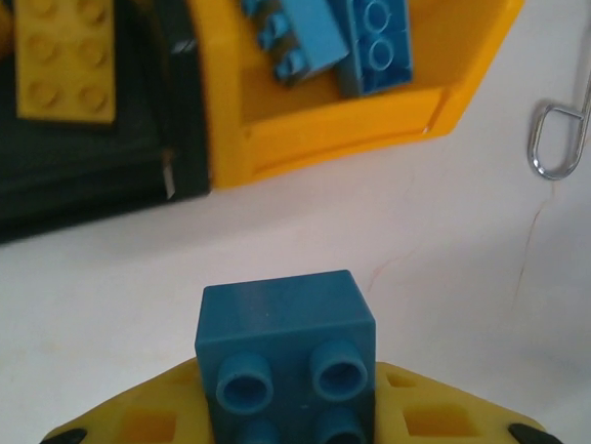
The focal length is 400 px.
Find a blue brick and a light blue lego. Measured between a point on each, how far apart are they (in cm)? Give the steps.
Blue brick: pixel (286, 345), depth ~ 7.0 cm
Light blue lego: pixel (297, 27), depth ~ 16.2 cm
Offset in the image plane ~ 10.3 cm
Depth offset = 16.2 - 7.0 = 9.2 cm
Total distance = sqrt(offset in the image plane**2 + depth offset**2) = sqrt(10.3**2 + 9.2**2) = 13.8 cm
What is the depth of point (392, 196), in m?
0.221
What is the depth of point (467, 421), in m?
0.064
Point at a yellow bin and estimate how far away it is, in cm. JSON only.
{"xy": [270, 129], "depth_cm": 14.7}
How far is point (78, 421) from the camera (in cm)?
6.6
